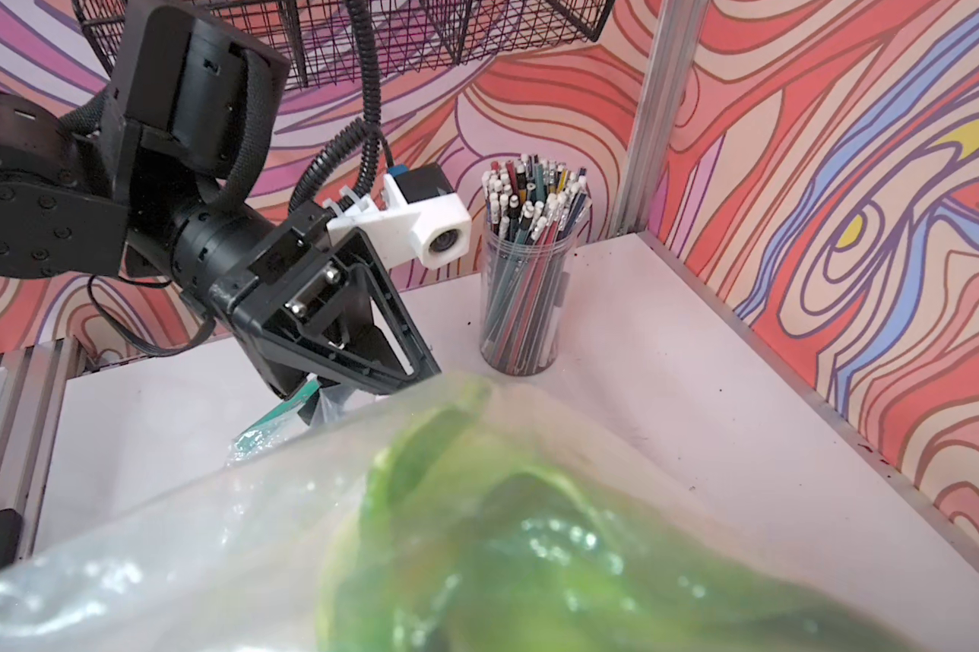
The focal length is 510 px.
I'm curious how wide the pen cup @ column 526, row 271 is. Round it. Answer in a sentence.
A grasp on the pen cup @ column 526, row 271 requires a jaw opening of about 3 inches.
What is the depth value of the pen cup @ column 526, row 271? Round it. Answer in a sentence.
Judging by eye, the pen cup @ column 526, row 271 is 18 inches from the camera.
